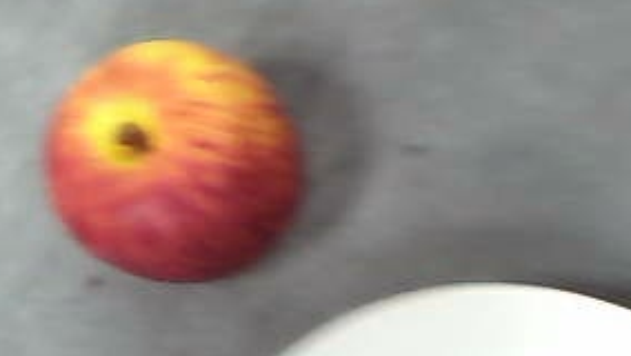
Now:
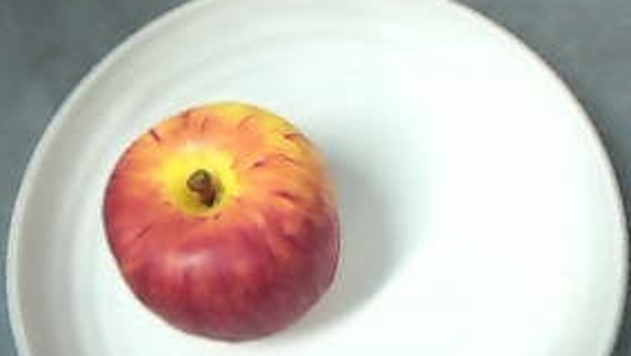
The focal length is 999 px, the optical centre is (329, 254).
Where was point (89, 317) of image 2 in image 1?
out of view
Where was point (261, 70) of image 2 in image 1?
out of view
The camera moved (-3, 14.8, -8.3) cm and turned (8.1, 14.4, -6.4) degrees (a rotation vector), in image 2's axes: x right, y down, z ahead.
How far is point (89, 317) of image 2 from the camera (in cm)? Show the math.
In image 1: out of view, so can't triangulate
Estimated depth ~ 34.9 cm
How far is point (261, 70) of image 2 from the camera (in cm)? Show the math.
In image 1: out of view, so can't triangulate
Estimated depth ~ 37.2 cm
